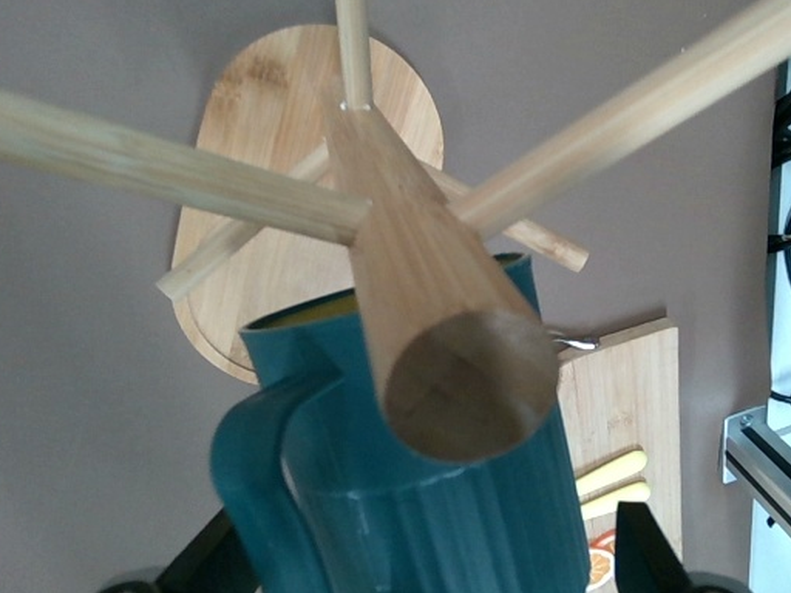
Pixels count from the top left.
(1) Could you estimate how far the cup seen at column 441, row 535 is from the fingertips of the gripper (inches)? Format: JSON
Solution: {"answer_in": 1.8}
